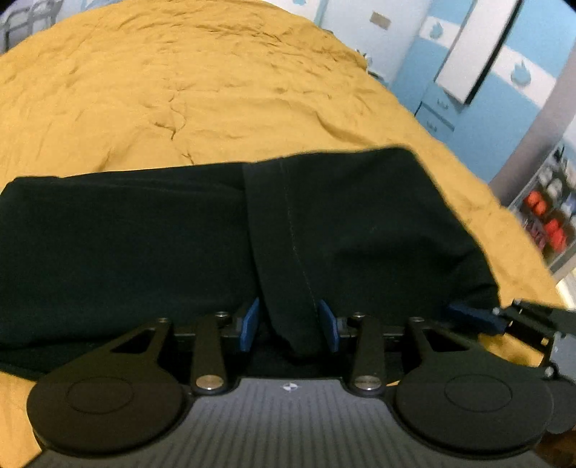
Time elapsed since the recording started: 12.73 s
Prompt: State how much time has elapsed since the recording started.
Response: 12.73 s have elapsed since the recording started.

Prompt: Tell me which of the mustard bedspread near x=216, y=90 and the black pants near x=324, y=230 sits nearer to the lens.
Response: black pants

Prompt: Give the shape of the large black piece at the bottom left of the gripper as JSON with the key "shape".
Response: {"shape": "round"}

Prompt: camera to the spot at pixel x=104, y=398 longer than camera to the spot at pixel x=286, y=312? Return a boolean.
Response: False

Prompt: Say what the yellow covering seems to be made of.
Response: fabric

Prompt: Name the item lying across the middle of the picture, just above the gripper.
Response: a pair of dark pants

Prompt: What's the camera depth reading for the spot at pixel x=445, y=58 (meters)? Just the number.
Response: 1.262

